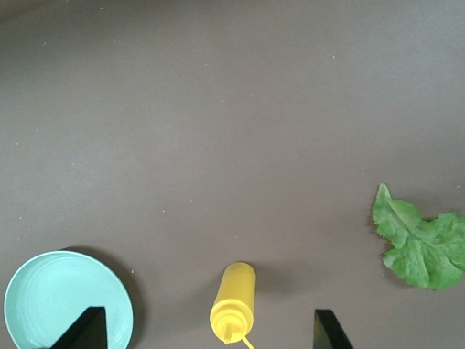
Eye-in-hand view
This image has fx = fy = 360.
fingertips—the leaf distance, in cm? 42.6cm
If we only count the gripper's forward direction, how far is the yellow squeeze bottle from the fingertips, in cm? 19.8cm
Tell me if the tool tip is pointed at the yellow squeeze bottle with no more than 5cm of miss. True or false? false
